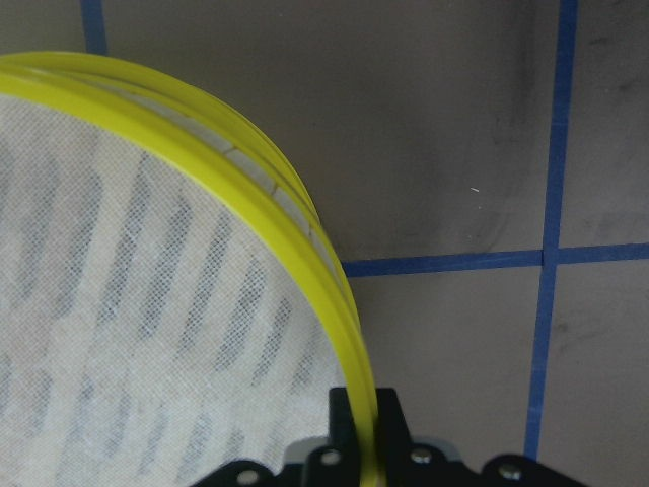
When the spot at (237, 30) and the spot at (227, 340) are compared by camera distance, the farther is the spot at (237, 30).
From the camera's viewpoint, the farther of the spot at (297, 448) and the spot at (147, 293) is the spot at (147, 293).
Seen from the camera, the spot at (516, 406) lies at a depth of 11.9 in.
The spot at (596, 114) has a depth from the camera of 10.2 in.
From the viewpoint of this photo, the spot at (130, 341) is 7.5 in away.
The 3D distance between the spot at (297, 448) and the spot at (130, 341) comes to 3.9 in.
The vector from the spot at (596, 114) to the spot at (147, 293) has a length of 9.8 in.
